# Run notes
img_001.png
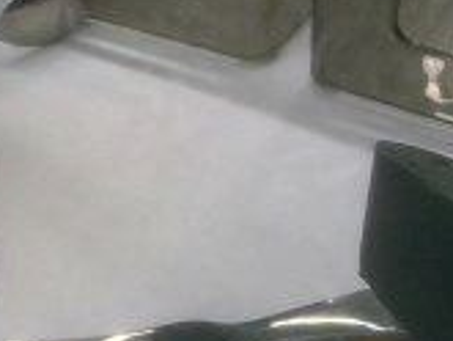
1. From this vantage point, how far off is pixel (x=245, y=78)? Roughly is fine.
about 266 millimetres
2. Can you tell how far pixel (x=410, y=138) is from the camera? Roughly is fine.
about 232 millimetres
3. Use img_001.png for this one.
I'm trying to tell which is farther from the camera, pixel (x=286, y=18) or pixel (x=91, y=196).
pixel (x=286, y=18)
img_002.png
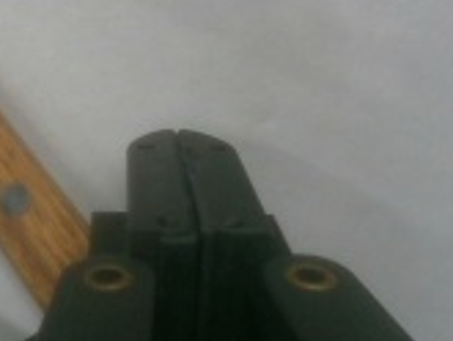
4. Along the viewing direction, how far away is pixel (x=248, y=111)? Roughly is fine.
about 122 millimetres
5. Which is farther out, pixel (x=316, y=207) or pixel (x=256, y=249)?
pixel (x=316, y=207)
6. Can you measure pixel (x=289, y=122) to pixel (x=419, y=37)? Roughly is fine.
about 33 millimetres
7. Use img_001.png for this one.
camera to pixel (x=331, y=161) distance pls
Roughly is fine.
about 227 millimetres
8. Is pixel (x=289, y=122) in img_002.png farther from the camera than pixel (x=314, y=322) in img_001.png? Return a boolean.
false
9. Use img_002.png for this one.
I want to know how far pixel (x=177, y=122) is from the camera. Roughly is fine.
about 119 millimetres
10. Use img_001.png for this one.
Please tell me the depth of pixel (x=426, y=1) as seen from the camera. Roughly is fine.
about 290 millimetres
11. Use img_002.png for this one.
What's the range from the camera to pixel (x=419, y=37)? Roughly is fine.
about 130 millimetres
